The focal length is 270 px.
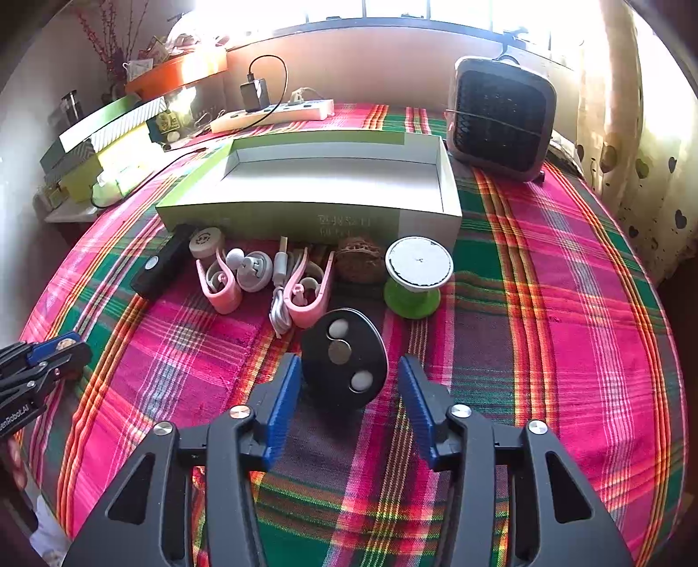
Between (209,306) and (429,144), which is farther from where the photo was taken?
(429,144)

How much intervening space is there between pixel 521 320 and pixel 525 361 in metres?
0.028

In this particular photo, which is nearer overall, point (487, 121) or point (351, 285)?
point (351, 285)

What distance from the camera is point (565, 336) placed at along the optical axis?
0.417ft

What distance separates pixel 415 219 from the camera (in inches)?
6.01

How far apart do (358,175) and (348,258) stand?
0.134 metres

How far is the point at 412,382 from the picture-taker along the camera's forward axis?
94 millimetres

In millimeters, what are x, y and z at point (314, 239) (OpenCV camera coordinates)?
(-22, -37, 182)

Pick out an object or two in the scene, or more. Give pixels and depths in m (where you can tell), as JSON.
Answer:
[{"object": "green spool", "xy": [415, 279], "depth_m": 0.123}, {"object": "white cable", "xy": [279, 305]}, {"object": "power strip", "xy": [279, 114], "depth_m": 0.398}, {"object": "open green-sided box", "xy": [306, 183], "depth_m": 0.241}, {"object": "black disc", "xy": [345, 362], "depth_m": 0.111}, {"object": "small fan", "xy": [502, 118], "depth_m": 0.194}]

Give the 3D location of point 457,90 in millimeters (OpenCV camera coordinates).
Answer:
(115, -210, 202)

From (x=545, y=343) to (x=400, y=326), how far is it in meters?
0.092

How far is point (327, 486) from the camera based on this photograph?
94 mm

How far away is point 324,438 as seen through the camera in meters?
0.109

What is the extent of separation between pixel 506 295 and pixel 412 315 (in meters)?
0.067

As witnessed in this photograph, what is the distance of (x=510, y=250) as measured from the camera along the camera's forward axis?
0.174 metres

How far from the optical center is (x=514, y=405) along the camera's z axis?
0.356ft

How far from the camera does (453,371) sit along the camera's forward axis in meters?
0.124

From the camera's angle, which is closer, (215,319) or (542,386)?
(542,386)
